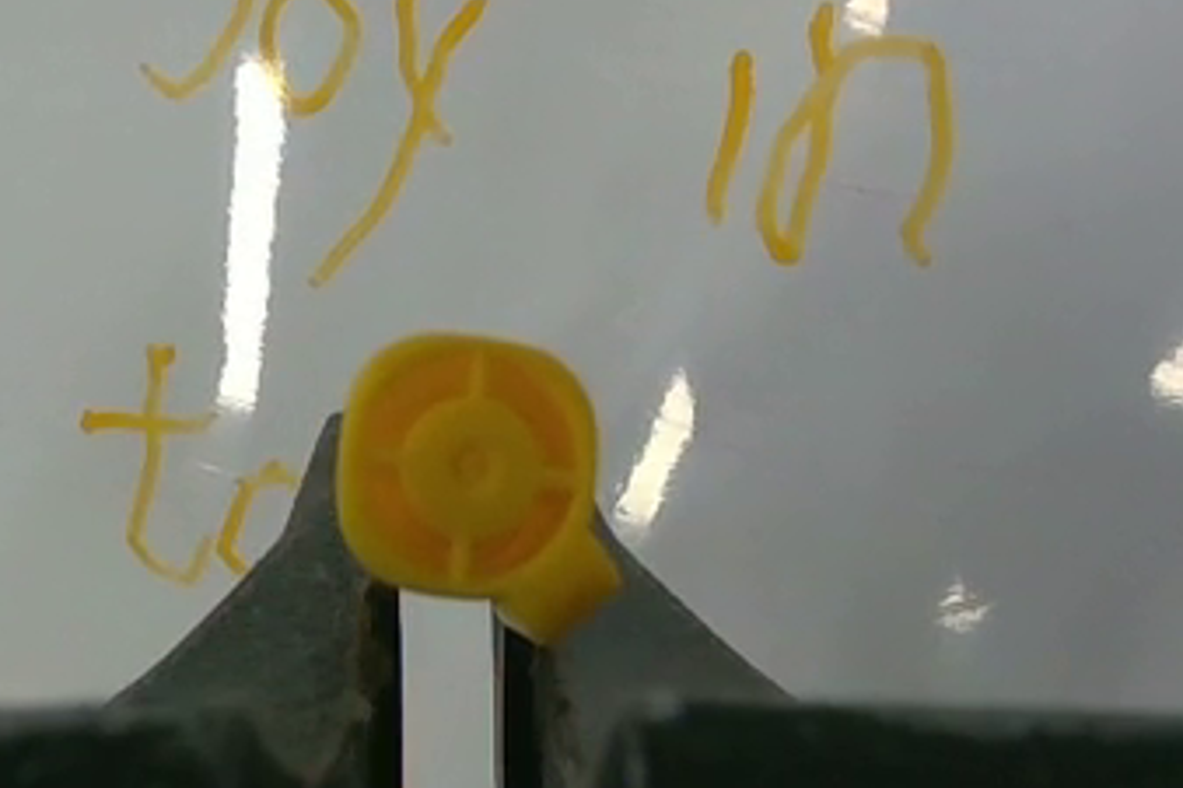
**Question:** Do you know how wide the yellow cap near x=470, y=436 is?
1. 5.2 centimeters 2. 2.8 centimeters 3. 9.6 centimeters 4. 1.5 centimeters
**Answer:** 4. 1.5 centimeters

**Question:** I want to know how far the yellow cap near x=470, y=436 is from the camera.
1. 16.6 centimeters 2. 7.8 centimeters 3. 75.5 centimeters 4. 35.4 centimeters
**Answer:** 2. 7.8 centimeters

